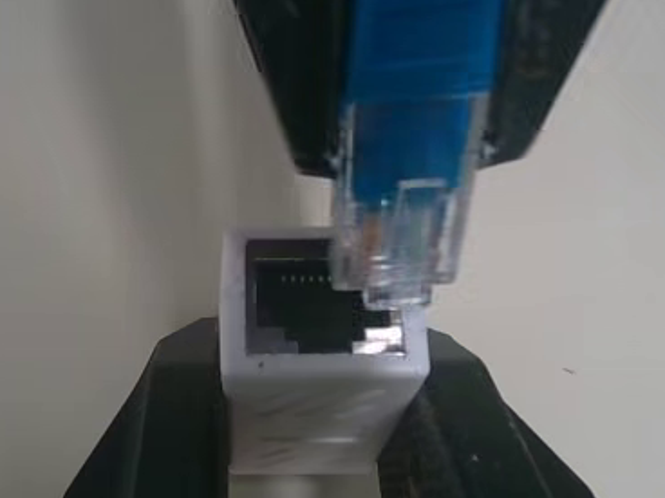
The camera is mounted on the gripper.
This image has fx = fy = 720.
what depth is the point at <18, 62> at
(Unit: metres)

0.115 metres

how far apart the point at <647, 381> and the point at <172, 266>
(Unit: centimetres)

7.2 centimetres

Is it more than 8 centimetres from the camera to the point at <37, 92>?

yes

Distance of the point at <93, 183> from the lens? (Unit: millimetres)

109 millimetres

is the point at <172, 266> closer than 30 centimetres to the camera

yes

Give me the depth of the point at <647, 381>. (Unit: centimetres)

10.9 centimetres

